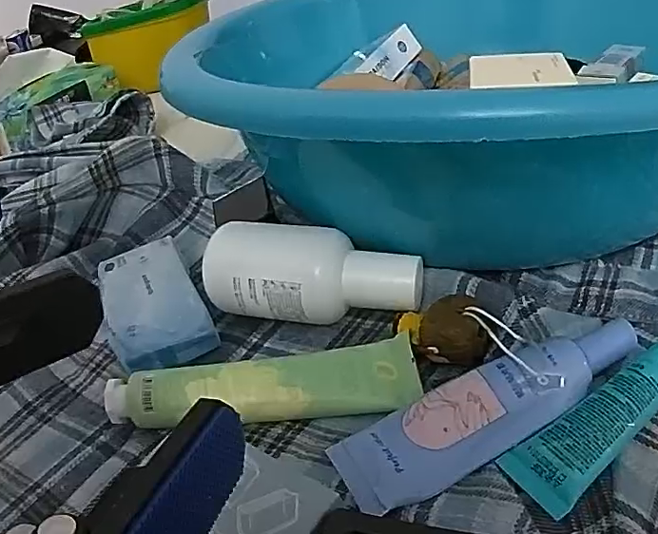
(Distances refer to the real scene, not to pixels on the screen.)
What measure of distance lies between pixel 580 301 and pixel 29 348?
199mm

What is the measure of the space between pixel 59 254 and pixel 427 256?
21.8cm

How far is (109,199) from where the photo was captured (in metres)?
0.34

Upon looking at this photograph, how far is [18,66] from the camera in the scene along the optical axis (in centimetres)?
48.3

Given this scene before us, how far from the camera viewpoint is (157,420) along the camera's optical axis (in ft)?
0.67

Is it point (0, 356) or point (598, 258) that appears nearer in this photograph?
point (0, 356)

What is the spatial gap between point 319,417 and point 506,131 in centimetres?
11.8

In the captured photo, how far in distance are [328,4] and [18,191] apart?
252 mm

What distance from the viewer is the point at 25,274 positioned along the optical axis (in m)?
0.30

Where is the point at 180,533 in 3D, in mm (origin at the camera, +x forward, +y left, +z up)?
(88, 27, -43)

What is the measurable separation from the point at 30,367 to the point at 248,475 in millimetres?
78

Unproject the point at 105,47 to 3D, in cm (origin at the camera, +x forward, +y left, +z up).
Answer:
(56.5, 25.2, 22.4)

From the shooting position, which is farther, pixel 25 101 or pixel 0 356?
pixel 25 101

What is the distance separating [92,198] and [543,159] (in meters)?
0.25

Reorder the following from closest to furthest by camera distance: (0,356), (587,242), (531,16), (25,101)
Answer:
1. (0,356)
2. (587,242)
3. (531,16)
4. (25,101)

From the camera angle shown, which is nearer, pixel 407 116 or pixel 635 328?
pixel 407 116

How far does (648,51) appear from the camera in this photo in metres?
0.33

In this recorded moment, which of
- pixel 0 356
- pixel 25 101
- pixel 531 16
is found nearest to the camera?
pixel 0 356

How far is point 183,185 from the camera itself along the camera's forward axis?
33.8 centimetres

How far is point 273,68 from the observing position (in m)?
0.37

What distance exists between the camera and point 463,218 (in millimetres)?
216

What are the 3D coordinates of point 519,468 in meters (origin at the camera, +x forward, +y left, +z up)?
(0.165, -0.056, -0.063)

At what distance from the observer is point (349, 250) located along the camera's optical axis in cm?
23.5
